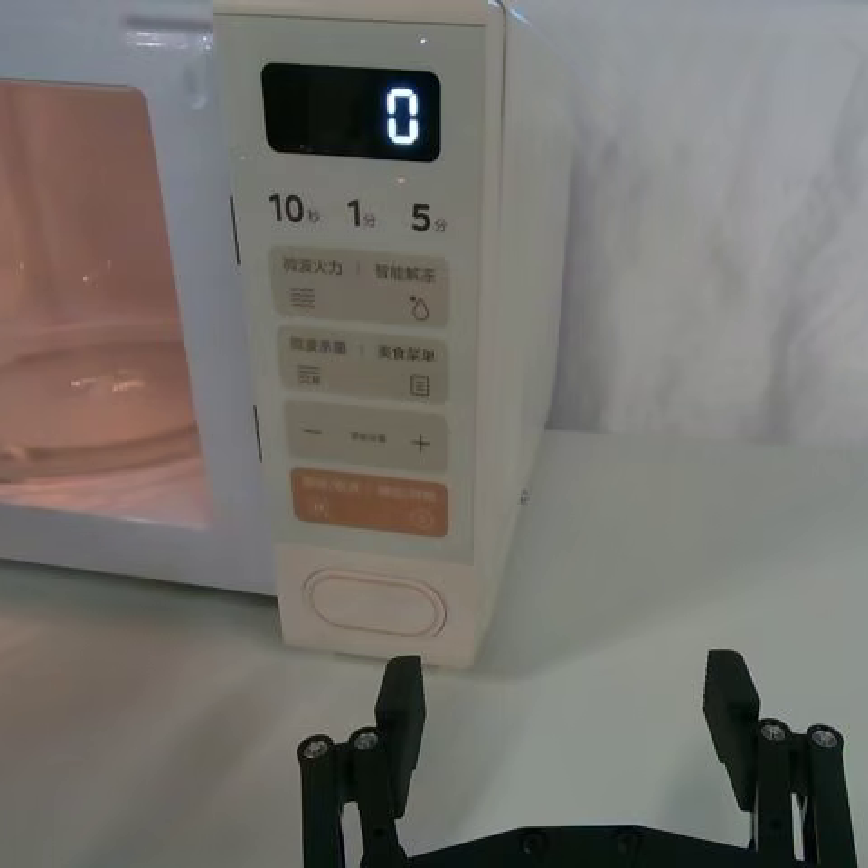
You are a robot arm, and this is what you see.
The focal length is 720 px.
Prompt: What's your best estimate of how long the button is? Reply in plain English.
Response: It comes to about 57 mm.

Prompt: How far off is the button from whoever took this picture? Reply in plain English.
Response: The depth is 280 mm.

Prompt: What does the display measure lengthwise? Reply in plain English.
Response: Roughly 52 mm.

Prompt: How far away from the viewer does the display sit? Reply in plain English.
Response: Roughly 205 mm from the viewpoint.

